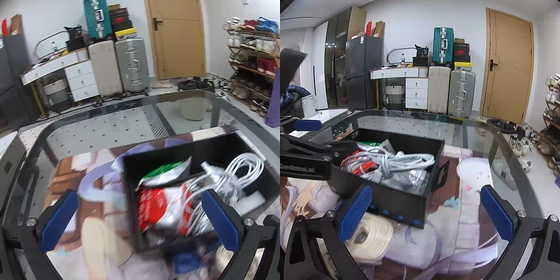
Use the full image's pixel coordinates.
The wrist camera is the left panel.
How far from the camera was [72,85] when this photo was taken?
163.4cm

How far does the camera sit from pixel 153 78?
2.23m

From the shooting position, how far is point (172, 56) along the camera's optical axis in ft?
6.70

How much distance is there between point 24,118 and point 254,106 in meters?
2.89

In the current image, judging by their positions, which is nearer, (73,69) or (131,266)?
(131,266)

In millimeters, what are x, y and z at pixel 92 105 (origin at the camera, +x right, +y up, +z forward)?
(-591, 437, 1746)

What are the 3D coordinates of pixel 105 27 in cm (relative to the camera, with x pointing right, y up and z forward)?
(-39.5, 131.9, 133.0)

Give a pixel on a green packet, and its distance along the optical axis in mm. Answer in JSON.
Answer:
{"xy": [162, 173], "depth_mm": 182}

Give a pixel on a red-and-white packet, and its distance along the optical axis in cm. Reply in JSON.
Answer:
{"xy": [155, 208], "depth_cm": 15.0}

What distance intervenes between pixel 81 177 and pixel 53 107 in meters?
2.02

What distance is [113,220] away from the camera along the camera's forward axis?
0.19m

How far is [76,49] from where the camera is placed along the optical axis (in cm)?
142.4

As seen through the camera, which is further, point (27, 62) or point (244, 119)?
point (27, 62)

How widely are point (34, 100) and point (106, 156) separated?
2.13 m

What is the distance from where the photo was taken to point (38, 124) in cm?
165.4

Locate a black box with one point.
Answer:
[132,204]

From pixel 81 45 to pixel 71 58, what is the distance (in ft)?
0.68

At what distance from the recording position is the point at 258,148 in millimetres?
277

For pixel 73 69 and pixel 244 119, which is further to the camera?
pixel 73 69

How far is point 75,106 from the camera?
183.2cm

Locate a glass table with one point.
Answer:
(189,107)
